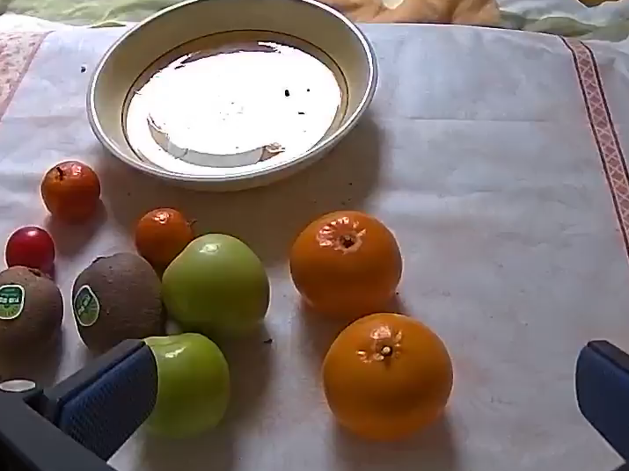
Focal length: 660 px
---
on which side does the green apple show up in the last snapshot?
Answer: left
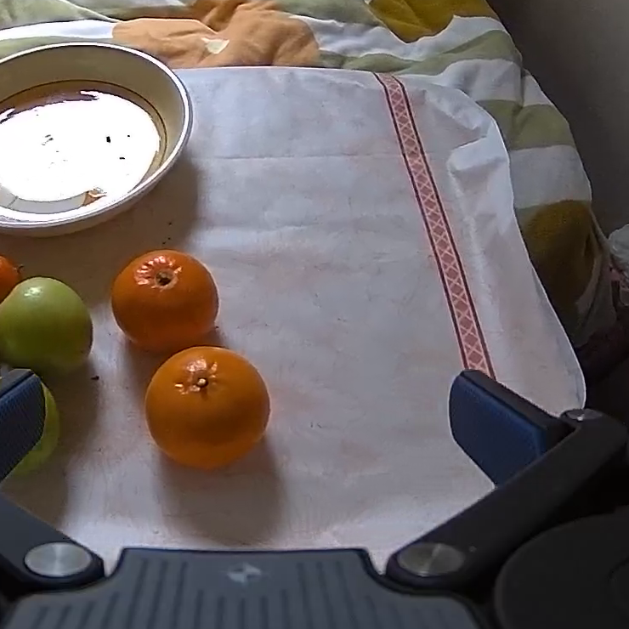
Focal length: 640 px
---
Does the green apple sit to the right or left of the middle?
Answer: left
